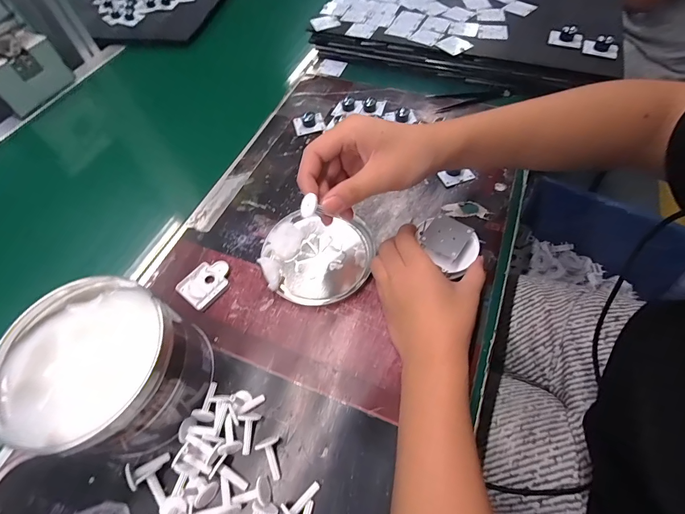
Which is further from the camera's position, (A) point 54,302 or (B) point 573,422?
(B) point 573,422

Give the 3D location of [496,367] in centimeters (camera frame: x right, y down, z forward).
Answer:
(26.0, 18.5, 57.2)

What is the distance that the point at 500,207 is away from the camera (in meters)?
0.425

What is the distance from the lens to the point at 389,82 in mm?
606

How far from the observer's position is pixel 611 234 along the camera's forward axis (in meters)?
1.033

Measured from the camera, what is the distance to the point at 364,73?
0.611m

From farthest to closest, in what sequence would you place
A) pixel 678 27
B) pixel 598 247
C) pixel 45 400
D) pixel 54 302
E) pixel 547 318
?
pixel 598 247
pixel 678 27
pixel 547 318
pixel 54 302
pixel 45 400

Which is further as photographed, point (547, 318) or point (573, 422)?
point (547, 318)

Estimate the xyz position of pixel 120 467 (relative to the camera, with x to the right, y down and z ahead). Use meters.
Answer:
(-0.195, 0.185, 0.300)

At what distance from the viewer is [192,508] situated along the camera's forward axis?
0.275 m

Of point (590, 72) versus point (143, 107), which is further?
point (143, 107)

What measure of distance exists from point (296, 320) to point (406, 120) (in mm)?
340

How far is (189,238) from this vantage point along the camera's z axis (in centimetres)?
42.1

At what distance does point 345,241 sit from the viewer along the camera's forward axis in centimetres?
40.7

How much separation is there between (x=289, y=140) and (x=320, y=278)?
235 mm

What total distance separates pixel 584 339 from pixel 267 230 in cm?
47.7

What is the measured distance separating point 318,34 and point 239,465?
0.639 m

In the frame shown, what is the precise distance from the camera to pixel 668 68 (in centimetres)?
82.1

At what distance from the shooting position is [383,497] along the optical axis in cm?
28.0

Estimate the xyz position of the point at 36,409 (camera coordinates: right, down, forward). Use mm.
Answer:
(-227, 113, 253)

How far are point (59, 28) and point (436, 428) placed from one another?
0.891 metres

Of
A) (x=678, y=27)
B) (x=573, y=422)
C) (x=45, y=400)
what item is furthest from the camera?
(x=678, y=27)

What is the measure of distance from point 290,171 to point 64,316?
0.974ft
